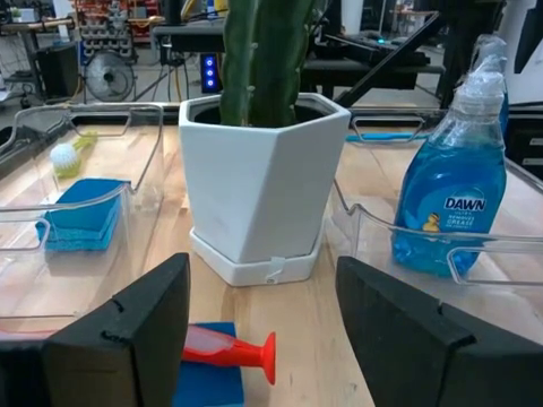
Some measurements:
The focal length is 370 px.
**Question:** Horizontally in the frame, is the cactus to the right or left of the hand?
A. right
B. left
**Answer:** A

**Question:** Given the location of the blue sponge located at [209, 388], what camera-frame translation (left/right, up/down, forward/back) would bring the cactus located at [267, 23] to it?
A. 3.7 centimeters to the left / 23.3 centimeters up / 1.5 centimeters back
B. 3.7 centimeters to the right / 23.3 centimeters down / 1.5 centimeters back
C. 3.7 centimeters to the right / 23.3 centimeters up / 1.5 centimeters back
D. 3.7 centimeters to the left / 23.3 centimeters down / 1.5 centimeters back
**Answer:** D

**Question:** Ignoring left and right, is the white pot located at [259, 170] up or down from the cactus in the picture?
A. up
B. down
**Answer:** B

